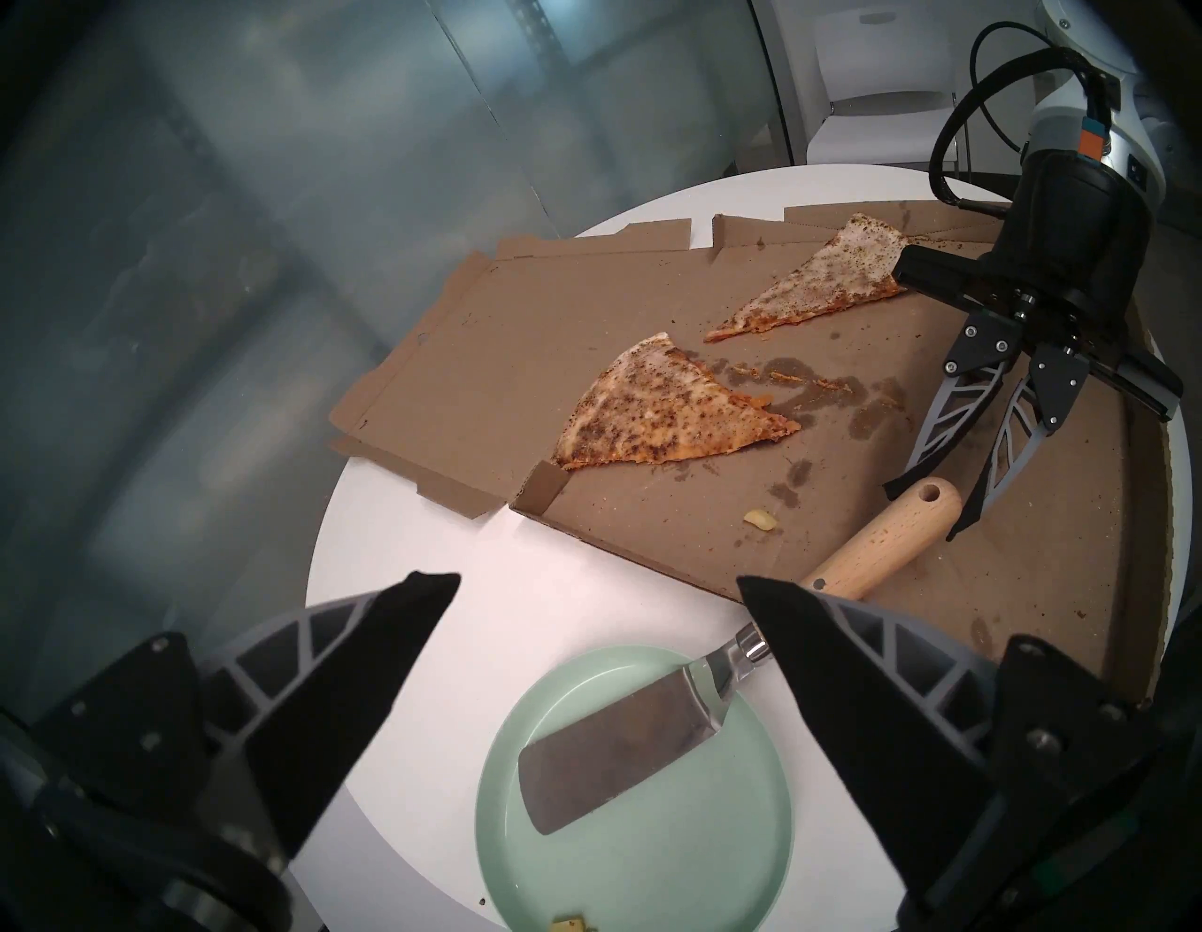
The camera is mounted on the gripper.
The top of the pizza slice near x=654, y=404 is 2.4 centimeters above the work surface.
